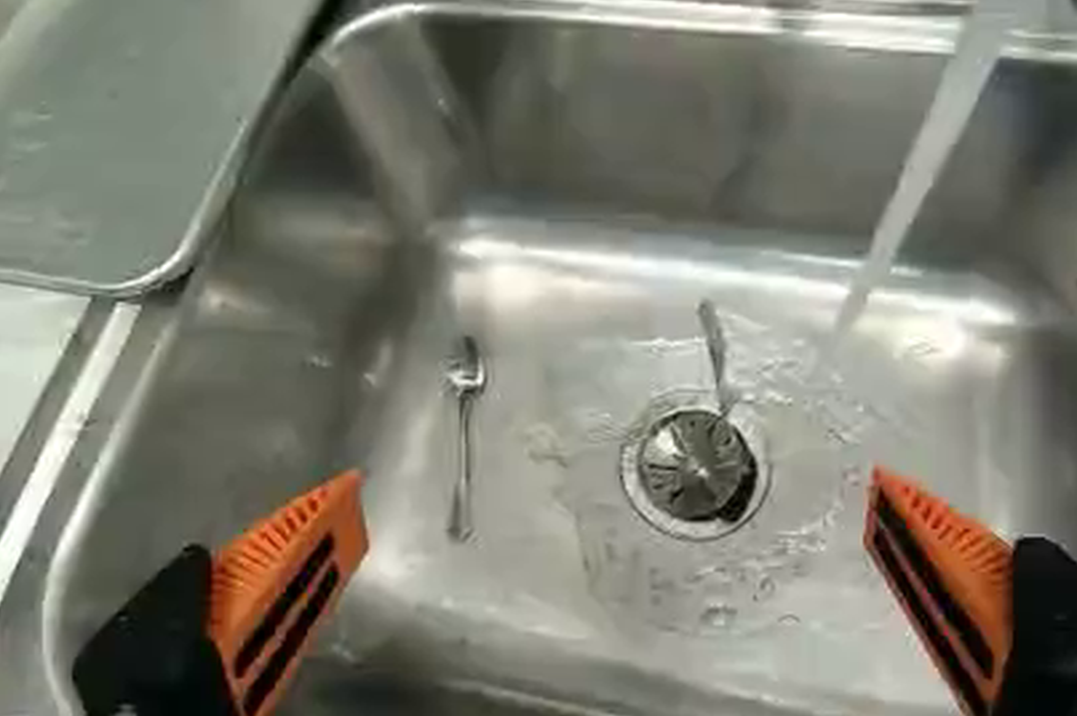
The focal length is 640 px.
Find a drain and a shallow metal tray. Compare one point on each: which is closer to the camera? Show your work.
Drain: pixel (696, 474), depth ≈ 48.7 cm
Shallow metal tray: pixel (60, 134), depth ≈ 35.7 cm
Compare the depths: 35.7 < 48.7
Closer: shallow metal tray
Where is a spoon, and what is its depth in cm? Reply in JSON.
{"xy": [463, 375], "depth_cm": 50.4}
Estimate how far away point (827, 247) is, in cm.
49.8
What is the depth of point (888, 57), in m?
0.363
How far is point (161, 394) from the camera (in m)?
0.309
